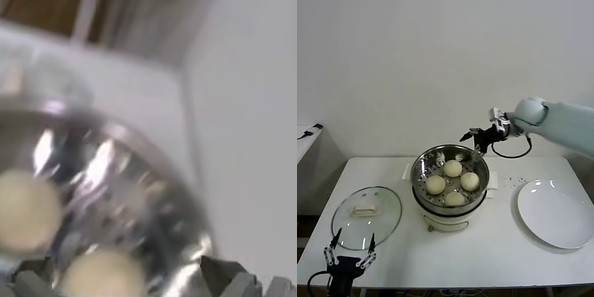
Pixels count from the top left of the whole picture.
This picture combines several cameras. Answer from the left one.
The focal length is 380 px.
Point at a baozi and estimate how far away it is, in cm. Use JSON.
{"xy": [19, 209], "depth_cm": 33.2}
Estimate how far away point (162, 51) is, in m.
1.00
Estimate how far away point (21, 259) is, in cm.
34.5
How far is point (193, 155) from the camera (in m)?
0.71
